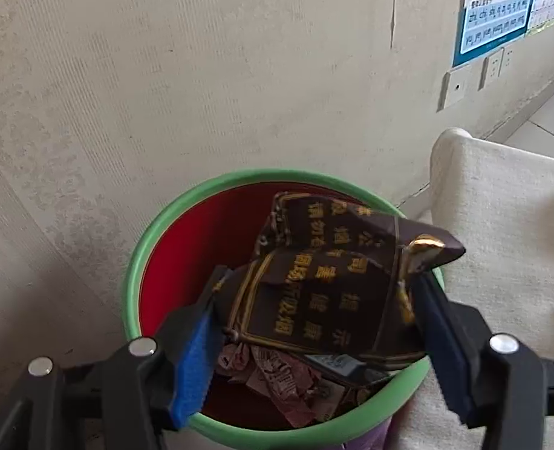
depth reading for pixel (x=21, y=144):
28.4 cm
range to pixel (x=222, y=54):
35.4 cm
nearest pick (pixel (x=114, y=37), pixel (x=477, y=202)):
Pixel (x=114, y=37)
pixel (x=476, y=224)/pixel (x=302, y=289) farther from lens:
Pixel (x=476, y=224)
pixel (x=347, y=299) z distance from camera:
9.4 cm
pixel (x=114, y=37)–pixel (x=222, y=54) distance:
12.0 cm
